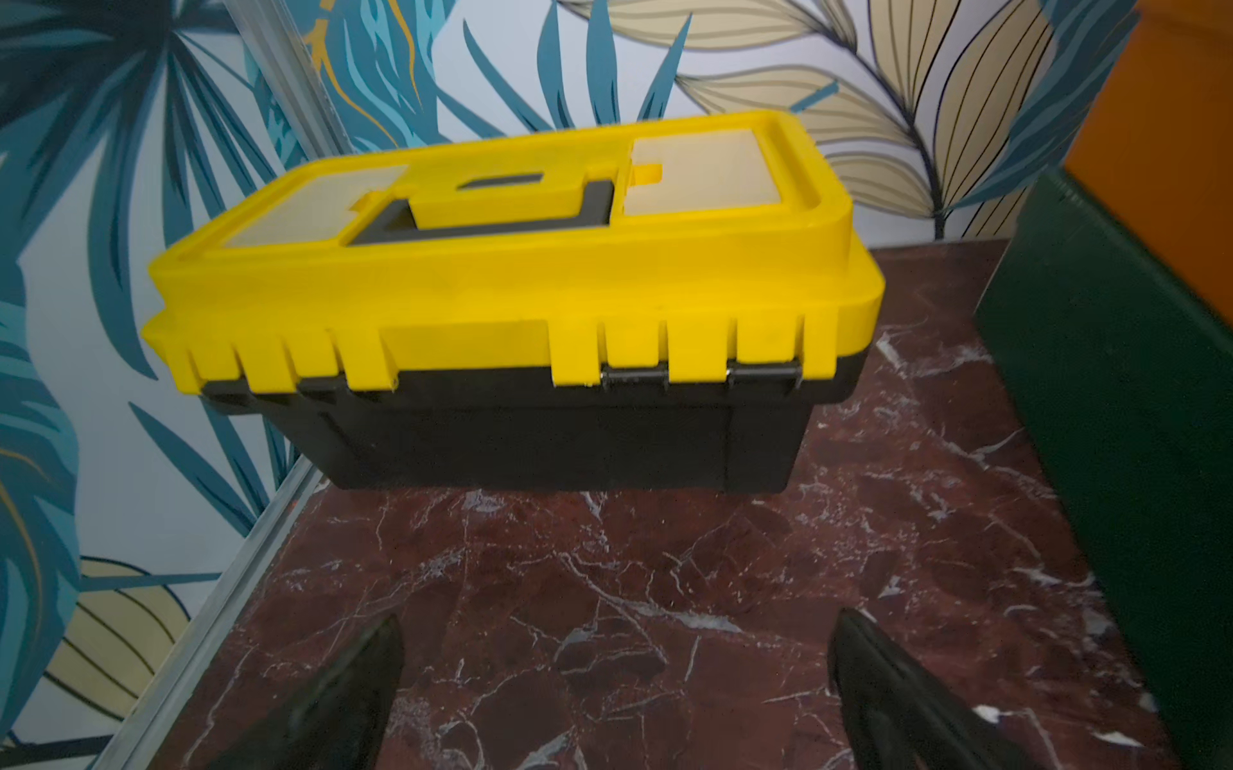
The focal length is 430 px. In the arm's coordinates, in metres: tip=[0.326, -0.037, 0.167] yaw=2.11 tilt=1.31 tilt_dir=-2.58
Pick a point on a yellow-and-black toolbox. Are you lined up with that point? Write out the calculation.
Yellow-and-black toolbox: pixel (507, 299)
Going straight down, the gripper lands at: (640, 767)
Error right in the image ~ -0.047 m
Error up in the image ~ 0.126 m
Image right, in the arm's axes = (cos(yaw), sin(yaw)) = (cos(2.11), sin(2.11)) = (-0.513, 0.858)
Image up, in the arm's axes = (-sin(yaw), cos(yaw)) = (-0.858, -0.513)
Move = error right * image right + error up * image up = -0.047 * (-0.513, 0.858) + 0.126 * (-0.858, -0.513) = (-0.084, -0.105) m
New position = tip + move = (0.326, -0.037) + (-0.084, -0.105) = (0.242, -0.142) m
Length of the move = sqrt((-0.084)**2 + (-0.105)**2) = 0.134 m
Lined up (within 0.02 m)? 0.134 >= 0.02, so no
